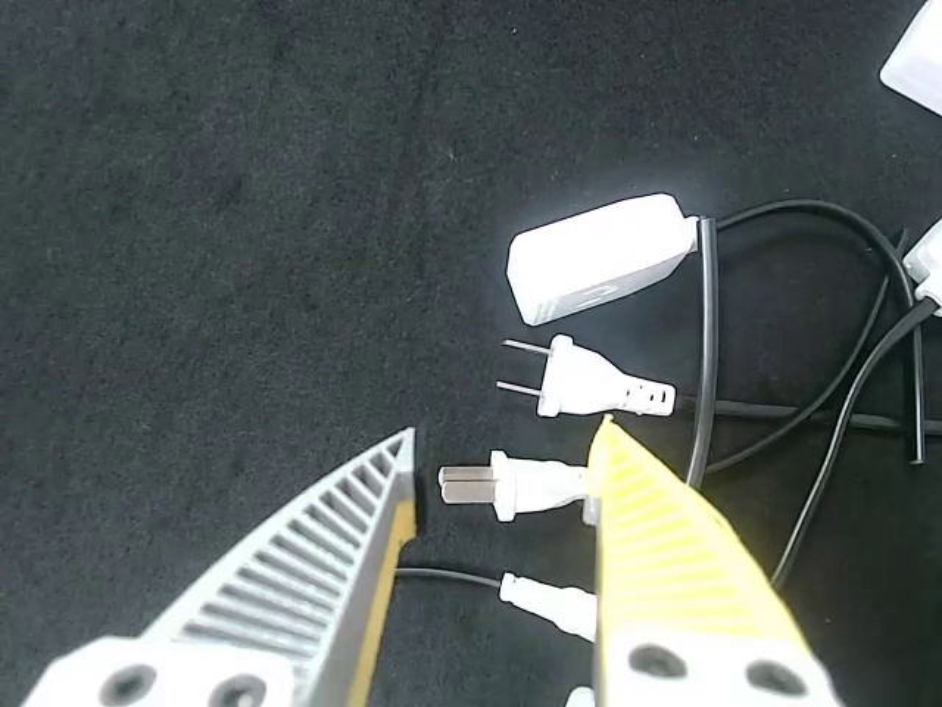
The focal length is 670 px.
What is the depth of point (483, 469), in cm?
18.9
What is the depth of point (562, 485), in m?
0.18
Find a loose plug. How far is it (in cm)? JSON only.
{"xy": [589, 383], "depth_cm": 19.3}
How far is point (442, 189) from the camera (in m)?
0.22
